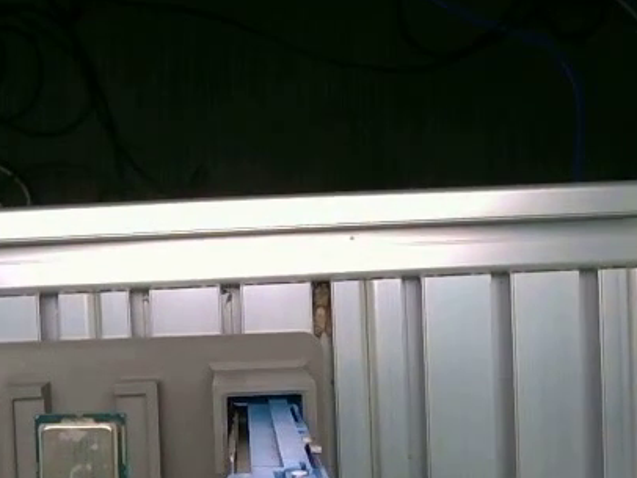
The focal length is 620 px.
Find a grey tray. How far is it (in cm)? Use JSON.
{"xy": [57, 372], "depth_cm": 26.3}
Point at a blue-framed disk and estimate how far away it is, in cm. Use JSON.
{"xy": [272, 441], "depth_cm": 18.4}
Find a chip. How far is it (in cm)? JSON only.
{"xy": [79, 459], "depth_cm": 25.3}
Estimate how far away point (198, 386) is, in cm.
26.5
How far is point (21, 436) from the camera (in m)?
0.257
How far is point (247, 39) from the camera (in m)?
1.088
